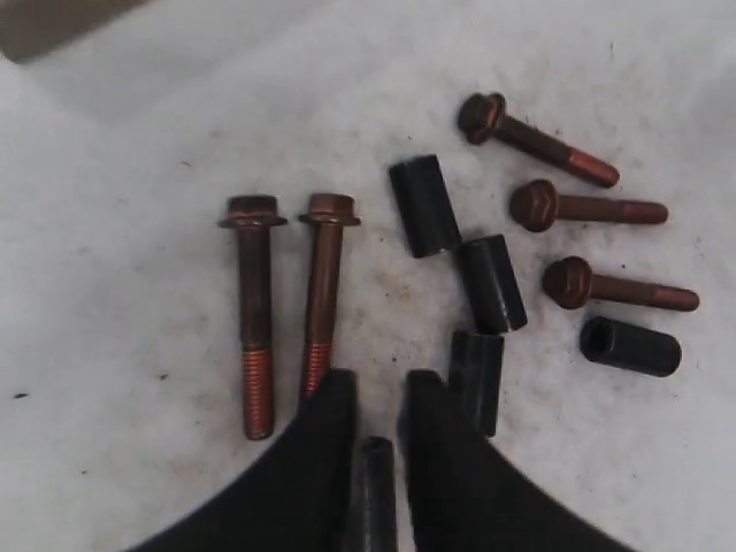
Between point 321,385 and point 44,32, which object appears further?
point 44,32

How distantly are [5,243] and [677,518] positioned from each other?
261mm

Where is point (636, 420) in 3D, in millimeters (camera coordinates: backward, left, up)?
(-229, -107, -67)

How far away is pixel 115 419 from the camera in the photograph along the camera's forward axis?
0.533 feet

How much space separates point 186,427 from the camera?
6.65 inches

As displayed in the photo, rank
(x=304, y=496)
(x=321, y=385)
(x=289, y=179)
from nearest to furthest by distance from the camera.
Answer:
(x=304, y=496) → (x=321, y=385) → (x=289, y=179)

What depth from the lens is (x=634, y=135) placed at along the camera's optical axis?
0.244 m

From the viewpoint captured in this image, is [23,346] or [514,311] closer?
[23,346]

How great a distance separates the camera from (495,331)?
0.640ft

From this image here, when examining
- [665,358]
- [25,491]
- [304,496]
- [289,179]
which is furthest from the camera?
[665,358]

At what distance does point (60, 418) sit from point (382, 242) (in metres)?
0.110

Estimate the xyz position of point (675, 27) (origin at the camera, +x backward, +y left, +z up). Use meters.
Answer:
(-0.259, -0.138, 0.101)

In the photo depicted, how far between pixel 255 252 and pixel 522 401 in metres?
0.114

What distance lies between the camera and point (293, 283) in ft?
0.605

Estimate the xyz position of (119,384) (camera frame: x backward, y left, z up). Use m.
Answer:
(-0.164, 0.071, -0.038)

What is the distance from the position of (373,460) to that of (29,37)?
0.153 meters

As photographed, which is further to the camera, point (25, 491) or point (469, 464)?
point (25, 491)

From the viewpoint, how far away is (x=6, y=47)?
6.01 inches

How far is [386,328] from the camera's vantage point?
19.5 cm

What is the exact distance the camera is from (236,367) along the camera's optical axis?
0.176 metres

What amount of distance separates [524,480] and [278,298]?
119mm

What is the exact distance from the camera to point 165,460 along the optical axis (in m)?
0.166

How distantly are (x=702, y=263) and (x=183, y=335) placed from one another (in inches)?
8.53
